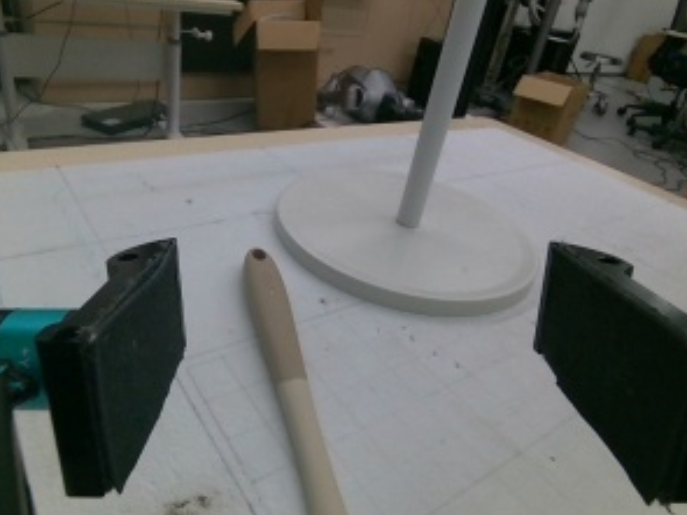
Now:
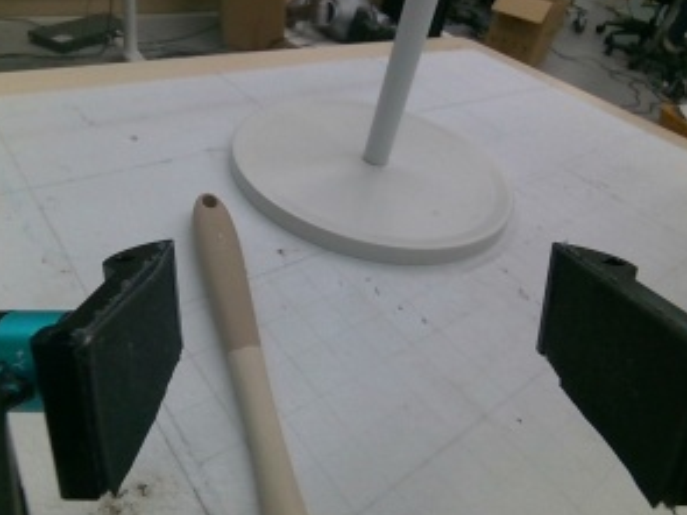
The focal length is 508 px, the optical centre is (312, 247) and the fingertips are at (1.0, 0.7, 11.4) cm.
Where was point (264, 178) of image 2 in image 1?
[306, 236]
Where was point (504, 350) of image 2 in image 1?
[535, 394]
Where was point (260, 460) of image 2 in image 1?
[308, 481]
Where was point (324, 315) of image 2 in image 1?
[364, 357]
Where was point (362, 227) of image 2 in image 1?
[396, 280]
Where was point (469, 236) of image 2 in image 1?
[497, 291]
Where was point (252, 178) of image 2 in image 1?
[296, 236]
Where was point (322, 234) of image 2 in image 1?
[359, 285]
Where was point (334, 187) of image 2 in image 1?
[370, 245]
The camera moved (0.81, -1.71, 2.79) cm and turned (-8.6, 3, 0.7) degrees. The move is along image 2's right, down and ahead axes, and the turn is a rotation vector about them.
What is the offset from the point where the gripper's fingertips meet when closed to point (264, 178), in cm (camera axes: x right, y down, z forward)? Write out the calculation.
Same point in image 1: (306, 236)
Lens distortion: small
With the camera's turn undone = (306, 236) rotated by (8.6, -3, -0.7) degrees = (278, 159)
Disparity in y = 159 - 178 = -19 px
Pixels from centre = 159 - 247 = -88 px
Depth = (focal length * move down - pixels from centre * move ahead) / disparity = (508 * (-1.71) - (-88) * 2.79) / (-19) = (-868.68 - (-245.52)) / (-19) = -623.16 / (-19) = 32.8 cm
Right of the camera = (x - centre x) * depth / focal length = (264 - 312) * 32.8 / 508 = -3.1 cm
Down from the camera = (y - centre y) * depth / focal length = (178 - 247) * 32.8 / 508 = -4.5 cm
From the fingertips = (right, down, depth) - fingertips = (-3.1, -4.5, 32.8) - (1.0, 0.7, 11.4) = (-4.1, -5.2, 21.4) cm
If I closed now, would that point be between the fingertips? no
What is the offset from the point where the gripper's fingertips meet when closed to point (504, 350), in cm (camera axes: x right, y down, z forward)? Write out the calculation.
Same point in image 1: (535, 394)
Lens distortion: small
With the camera's turn undone = (535, 394) rotated by (8.6, -3, -0.7) degrees = (499, 310)
Disparity in y = 310 - 350 = -40 px
Pixels from centre = 310 - 247 = 63 px
Depth = (focal length * move down - pixels from centre * move ahead) / disparity = (508 * (-1.71) - 63 * 2.79) / (-40) = (-868.68 - 175.77) / (-40) = -1044.45 / (-40) = 26.1 cm
Right of the camera = (x - centre x) * depth / focal length = (504 - 312) * 26.1 / 508 = 9.9 cm
Down from the camera = (y - centre y) * depth / focal length = (350 - 247) * 26.1 / 508 = 5.3 cm
From the fingertips = (right, down, depth) - fingertips = (9.9, 5.3, 26.1) - (1.0, 0.7, 11.4) = (8.9, 4.6, 14.7) cm
If I closed now, would that point be between the fingertips? no
